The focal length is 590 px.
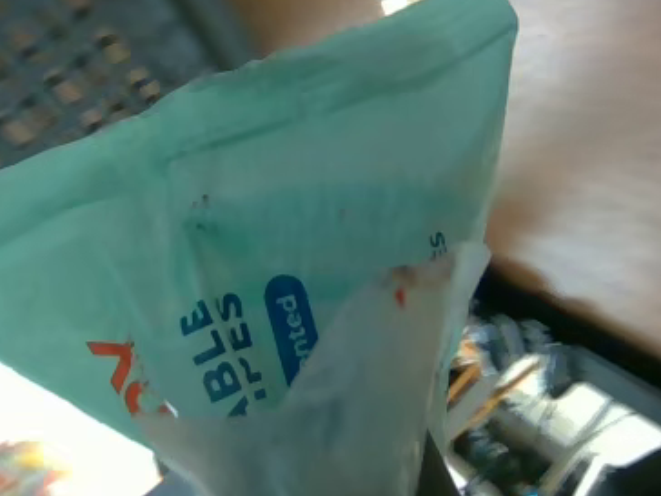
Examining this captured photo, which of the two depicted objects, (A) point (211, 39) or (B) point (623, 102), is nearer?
(B) point (623, 102)

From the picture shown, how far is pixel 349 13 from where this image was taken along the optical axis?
1.166 feet

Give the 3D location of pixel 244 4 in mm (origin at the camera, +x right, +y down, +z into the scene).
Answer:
(-67, -188, 452)

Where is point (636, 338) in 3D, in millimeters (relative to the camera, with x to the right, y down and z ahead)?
(201, 60, 386)

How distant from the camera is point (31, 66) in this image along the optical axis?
38.8 centimetres

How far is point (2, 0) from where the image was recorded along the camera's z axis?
0.368 meters

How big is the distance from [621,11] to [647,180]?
3.48 inches

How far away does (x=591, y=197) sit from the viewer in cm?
31.3

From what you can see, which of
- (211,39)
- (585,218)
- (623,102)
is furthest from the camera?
(211,39)

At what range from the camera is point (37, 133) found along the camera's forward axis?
400mm

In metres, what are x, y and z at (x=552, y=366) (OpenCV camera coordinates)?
(0.182, 0.097, 0.482)

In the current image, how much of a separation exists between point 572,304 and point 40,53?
15.88 inches

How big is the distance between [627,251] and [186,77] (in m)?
0.341

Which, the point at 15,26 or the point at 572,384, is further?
the point at 572,384

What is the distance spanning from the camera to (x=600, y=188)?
0.300 metres

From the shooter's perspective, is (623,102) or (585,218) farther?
(585,218)

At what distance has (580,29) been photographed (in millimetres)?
239

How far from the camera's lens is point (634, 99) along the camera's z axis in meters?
0.244

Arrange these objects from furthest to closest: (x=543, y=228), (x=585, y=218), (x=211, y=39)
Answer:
(x=211, y=39), (x=543, y=228), (x=585, y=218)

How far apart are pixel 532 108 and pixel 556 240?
10.8 centimetres

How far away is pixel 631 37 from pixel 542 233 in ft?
0.560

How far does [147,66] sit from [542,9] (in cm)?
30.1

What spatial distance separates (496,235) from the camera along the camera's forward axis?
16.77 inches
